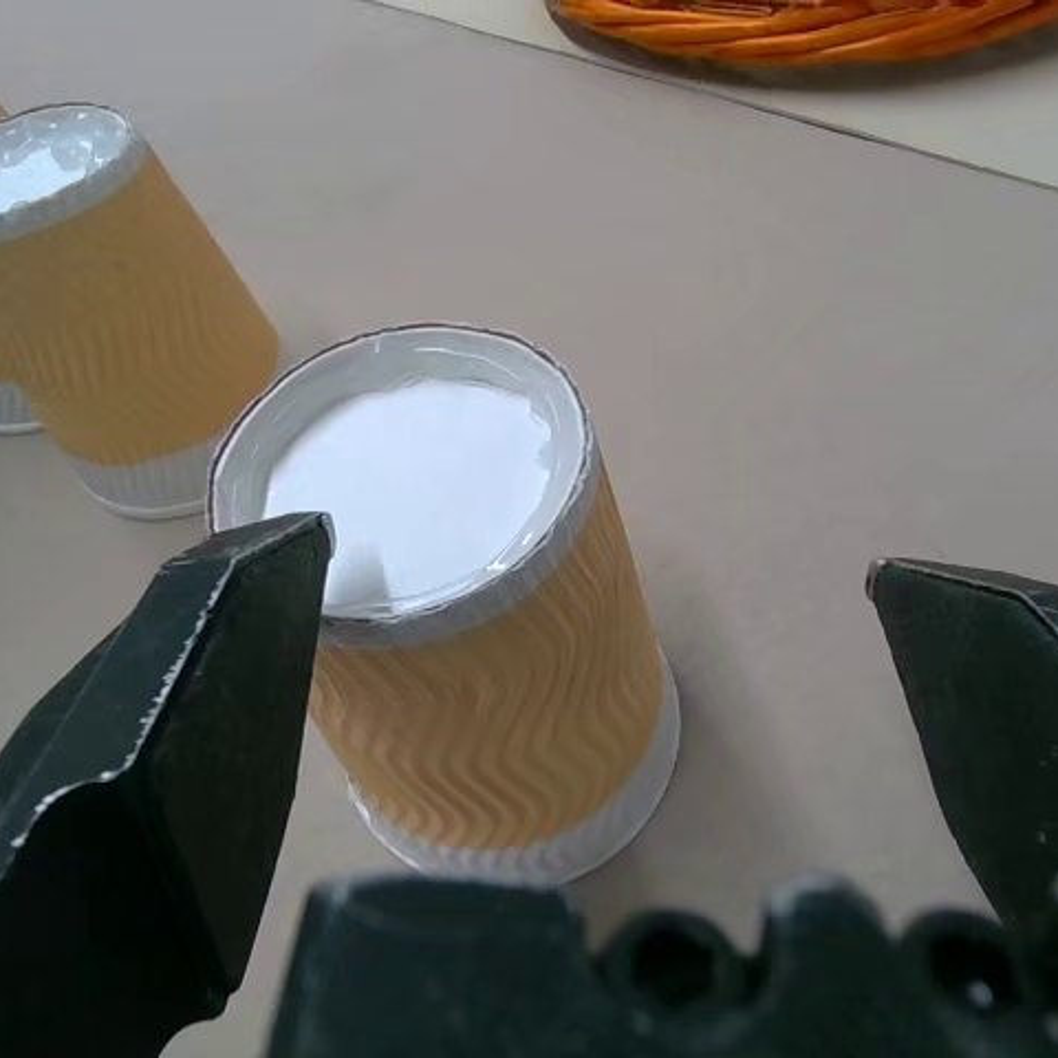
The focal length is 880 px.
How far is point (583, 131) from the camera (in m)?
0.322
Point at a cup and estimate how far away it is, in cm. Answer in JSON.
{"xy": [494, 706], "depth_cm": 12.5}
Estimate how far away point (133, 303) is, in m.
0.200
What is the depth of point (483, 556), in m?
0.113
